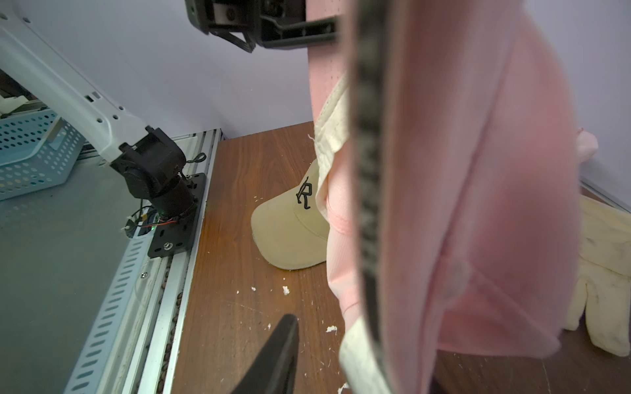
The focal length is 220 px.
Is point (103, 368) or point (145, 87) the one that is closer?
point (103, 368)

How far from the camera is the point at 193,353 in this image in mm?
284

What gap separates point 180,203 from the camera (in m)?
0.419

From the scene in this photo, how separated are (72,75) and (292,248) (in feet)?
1.195

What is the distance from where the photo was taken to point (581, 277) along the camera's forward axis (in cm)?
29.4

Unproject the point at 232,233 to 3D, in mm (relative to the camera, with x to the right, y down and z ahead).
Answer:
(-173, 61, 409)

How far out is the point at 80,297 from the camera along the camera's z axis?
354 millimetres

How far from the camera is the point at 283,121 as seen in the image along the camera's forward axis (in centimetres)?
67.5

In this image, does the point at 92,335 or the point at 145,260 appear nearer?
the point at 92,335

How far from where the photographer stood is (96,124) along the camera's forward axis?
0.301 meters

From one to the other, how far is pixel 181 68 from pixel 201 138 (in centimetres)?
17.1

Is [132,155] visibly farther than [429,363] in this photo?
Yes

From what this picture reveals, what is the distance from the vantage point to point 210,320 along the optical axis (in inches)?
12.17

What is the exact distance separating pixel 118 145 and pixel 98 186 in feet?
1.147

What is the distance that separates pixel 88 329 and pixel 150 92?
1.749ft

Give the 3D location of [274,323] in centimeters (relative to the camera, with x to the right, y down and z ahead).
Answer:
(-7.0, 15.9, 30.0)

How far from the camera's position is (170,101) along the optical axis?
1.998ft

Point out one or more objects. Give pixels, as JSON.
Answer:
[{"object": "pink cap", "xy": [477, 204]}]
